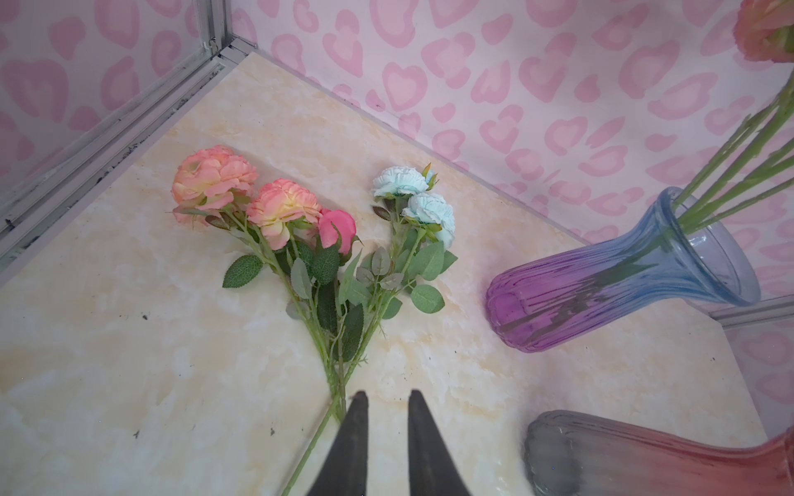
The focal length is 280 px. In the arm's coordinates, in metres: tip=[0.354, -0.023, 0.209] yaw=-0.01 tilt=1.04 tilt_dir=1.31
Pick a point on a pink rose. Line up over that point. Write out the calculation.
Pink rose: at (285, 202)
Spot straight below the gripper: (296, 416)
Error right in the image ≈ -0.045 m
Error up in the image ≈ 0.175 m
Image right, in the arm's axes = (cos(yaw), sin(yaw)) = (cos(-0.01), sin(-0.01)) = (1.000, -0.010)
Image up, in the arm's axes = (-sin(yaw), cos(yaw)) = (0.010, 1.000)
Move = error right * image right + error up * image up = -0.045 * (1.000, -0.010) + 0.175 * (0.010, 1.000) = (-0.043, 0.175) m
New position = tip + move = (0.354, -0.023) + (-0.043, 0.175) = (0.311, 0.152) m
Distance to move = sqrt((-0.043)^2 + 0.175^2) = 0.180 m
Lined up already (within 0.02 m)? 0.180 >= 0.02, so no
